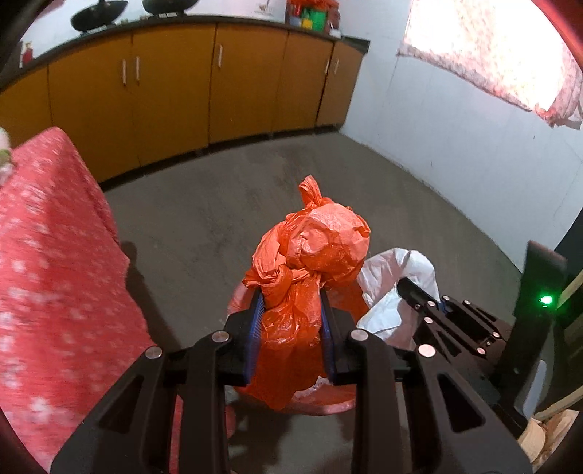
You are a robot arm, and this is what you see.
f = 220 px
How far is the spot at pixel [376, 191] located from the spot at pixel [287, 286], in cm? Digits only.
114.8
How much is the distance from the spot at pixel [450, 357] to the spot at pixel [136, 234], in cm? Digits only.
89.3
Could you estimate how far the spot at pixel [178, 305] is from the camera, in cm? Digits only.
55.2
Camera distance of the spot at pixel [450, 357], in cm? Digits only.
9.3
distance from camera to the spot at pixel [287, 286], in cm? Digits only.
10.8
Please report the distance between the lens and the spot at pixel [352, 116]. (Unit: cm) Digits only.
157.8
